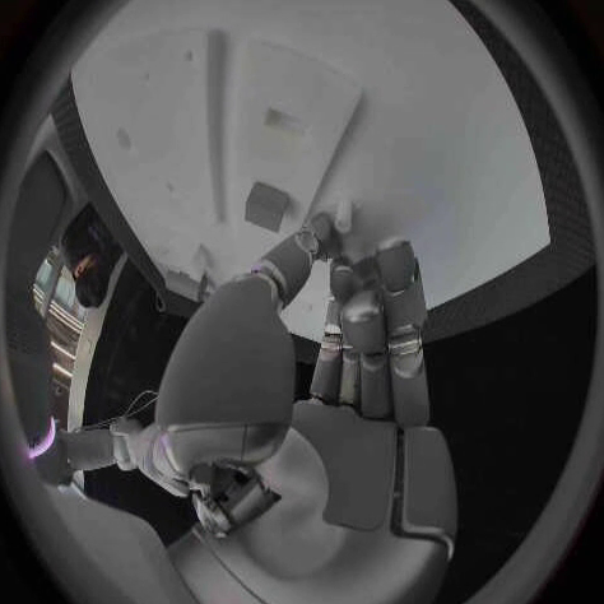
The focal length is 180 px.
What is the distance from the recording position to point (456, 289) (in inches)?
4.83

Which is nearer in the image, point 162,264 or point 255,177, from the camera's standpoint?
point 255,177

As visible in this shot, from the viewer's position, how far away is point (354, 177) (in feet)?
0.268

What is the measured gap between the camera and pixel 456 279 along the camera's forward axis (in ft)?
0.375

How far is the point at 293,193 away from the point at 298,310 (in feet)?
0.470

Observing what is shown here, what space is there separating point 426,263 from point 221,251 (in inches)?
7.57

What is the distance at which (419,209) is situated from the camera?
0.083 meters

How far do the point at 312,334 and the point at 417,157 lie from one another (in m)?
0.294

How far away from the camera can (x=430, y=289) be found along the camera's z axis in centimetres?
13.7

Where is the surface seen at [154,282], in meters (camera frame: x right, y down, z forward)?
(-0.354, -0.039, 0.325)

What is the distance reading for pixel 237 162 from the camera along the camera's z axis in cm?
8.1

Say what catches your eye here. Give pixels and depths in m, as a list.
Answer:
- board (417,151): 0.059 m

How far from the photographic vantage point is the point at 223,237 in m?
0.149

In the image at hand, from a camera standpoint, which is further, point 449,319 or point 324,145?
point 449,319

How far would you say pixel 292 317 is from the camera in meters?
0.244

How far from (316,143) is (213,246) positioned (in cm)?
14.0

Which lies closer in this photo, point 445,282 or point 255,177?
point 255,177

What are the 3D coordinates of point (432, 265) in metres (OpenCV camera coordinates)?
(0.105, -0.024, 0.114)
